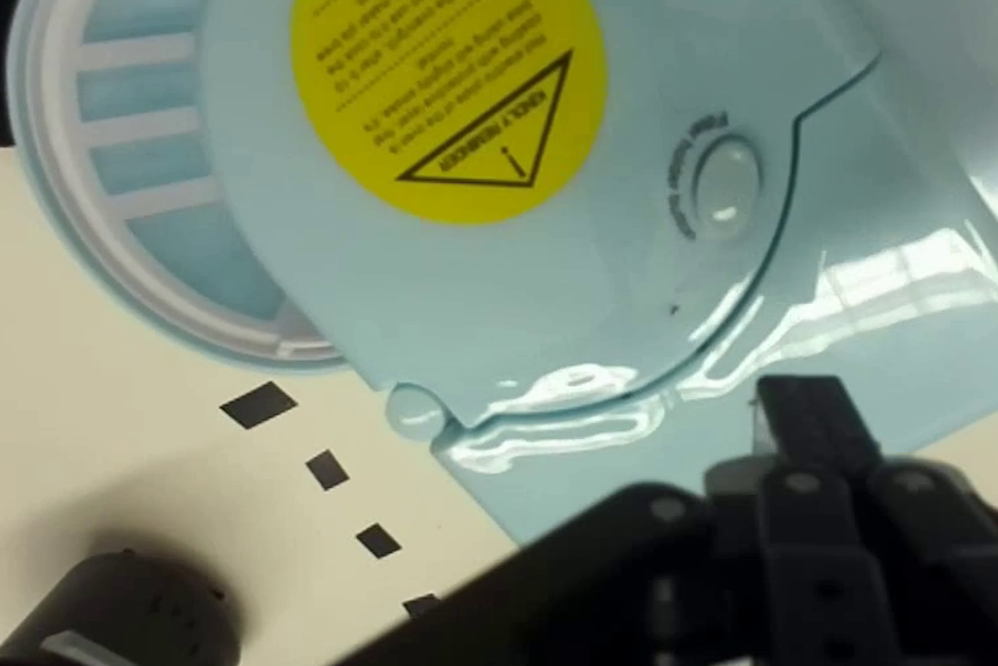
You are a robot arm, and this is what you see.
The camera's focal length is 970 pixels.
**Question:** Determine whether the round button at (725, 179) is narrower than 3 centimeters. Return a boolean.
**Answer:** true

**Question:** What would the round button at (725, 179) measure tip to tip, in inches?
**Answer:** around 0.8 inches

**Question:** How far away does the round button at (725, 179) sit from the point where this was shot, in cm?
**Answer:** I'd say 19.3 centimeters.

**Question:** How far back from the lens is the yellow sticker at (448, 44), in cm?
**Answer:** About 19.0 centimeters.

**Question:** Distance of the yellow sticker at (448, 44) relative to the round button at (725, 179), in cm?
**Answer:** The distance is about 6.0 centimeters.

